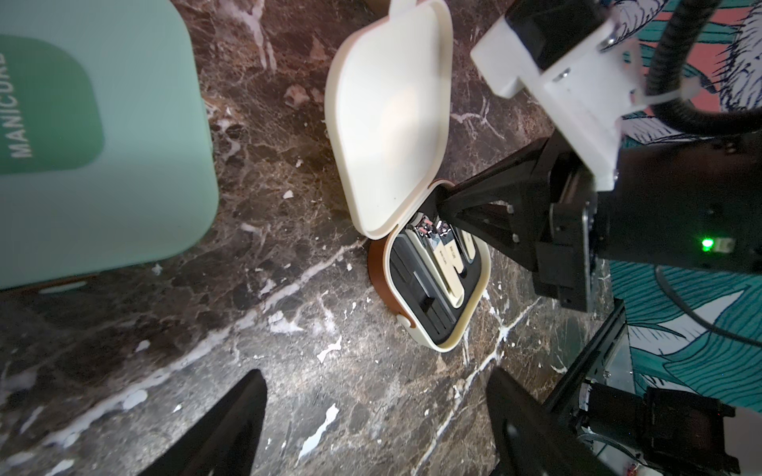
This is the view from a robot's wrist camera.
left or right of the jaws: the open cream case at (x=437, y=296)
Right
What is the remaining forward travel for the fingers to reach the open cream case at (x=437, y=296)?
10.2 centimeters
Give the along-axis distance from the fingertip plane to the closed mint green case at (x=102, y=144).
3.4 centimeters
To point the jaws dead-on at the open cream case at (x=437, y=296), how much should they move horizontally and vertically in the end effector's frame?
Right: 5.0 centimeters; down: 4.9 centimeters
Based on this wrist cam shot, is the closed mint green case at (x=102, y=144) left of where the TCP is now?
Yep
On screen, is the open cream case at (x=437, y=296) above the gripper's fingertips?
Yep
